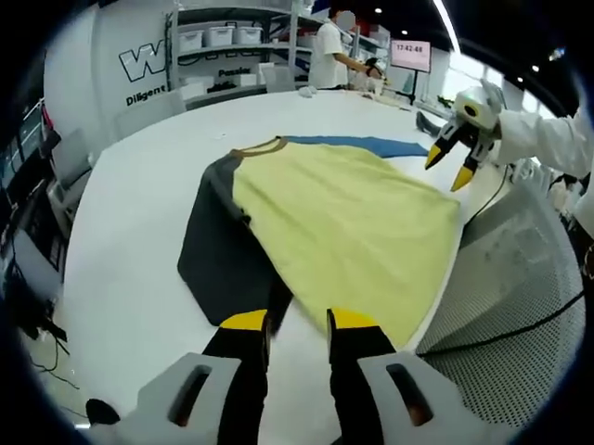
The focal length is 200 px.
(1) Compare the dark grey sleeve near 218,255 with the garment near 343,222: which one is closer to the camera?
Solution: dark grey sleeve
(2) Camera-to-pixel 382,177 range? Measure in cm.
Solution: 33.9
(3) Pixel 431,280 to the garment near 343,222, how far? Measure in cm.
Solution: 13.8
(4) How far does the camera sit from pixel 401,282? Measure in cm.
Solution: 19.4
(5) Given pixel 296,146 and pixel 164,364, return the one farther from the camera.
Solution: pixel 296,146
